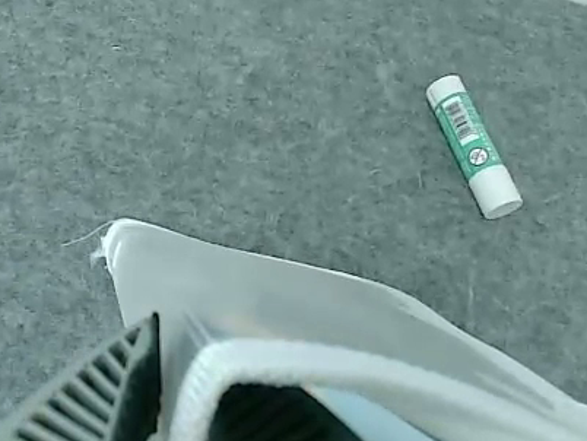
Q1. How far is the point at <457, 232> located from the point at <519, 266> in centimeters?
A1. 3.9 cm

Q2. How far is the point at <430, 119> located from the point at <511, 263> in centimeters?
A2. 10.9 cm

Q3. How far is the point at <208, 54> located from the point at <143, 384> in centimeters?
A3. 32.8 cm

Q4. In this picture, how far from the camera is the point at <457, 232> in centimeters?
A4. 39.8 cm

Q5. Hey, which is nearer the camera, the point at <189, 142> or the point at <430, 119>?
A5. the point at <189, 142>

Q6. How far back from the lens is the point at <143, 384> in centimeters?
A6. 11.9 cm

